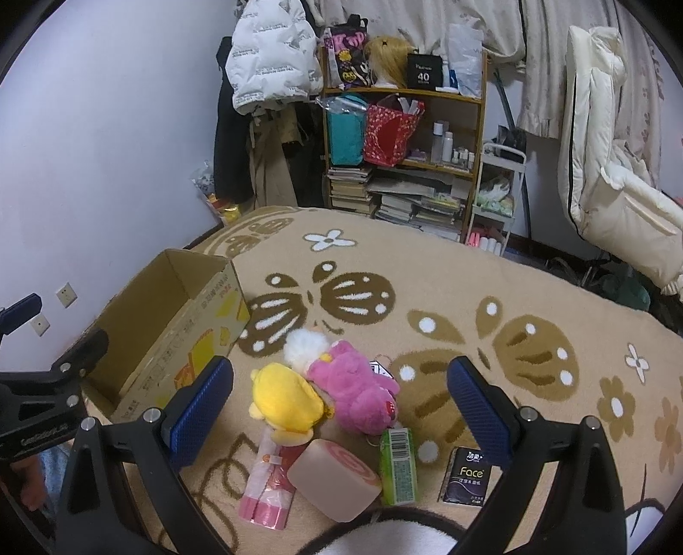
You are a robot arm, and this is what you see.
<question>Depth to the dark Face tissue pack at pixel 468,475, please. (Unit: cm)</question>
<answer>18.7 cm</answer>
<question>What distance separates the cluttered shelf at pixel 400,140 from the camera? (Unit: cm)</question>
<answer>94.0 cm</answer>
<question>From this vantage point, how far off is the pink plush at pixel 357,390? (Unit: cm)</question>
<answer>25.5 cm</answer>
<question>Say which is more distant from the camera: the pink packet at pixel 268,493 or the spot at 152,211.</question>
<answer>the spot at 152,211</answer>
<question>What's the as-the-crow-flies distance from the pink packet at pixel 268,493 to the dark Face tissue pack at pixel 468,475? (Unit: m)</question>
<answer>0.200 m</answer>
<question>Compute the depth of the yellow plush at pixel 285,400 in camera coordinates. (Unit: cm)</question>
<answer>22.3 cm</answer>
